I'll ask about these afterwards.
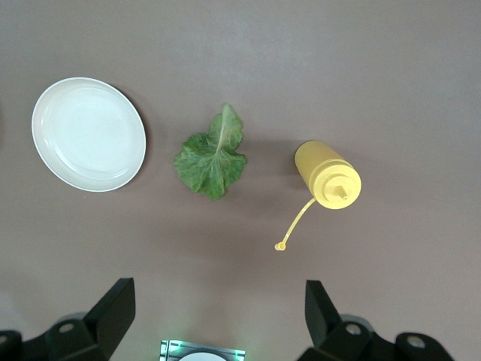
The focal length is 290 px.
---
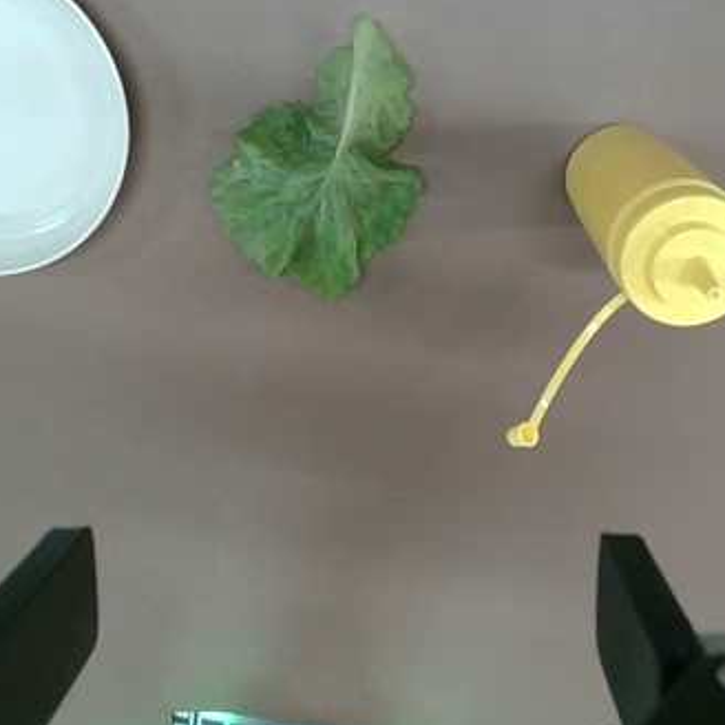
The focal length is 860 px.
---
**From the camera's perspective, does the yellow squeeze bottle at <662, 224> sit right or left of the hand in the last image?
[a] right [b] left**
a

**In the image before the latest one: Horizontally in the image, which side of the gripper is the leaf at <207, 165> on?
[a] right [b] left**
b

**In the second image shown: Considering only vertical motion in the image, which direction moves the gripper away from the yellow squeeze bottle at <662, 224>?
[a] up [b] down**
b

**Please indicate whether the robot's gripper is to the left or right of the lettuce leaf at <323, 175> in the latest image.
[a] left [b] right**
b

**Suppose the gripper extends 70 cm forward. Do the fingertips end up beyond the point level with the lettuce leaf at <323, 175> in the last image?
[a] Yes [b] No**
a

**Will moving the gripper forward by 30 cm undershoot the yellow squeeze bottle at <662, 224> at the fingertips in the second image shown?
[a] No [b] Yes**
a

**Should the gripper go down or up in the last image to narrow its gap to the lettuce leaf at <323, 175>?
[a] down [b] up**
b

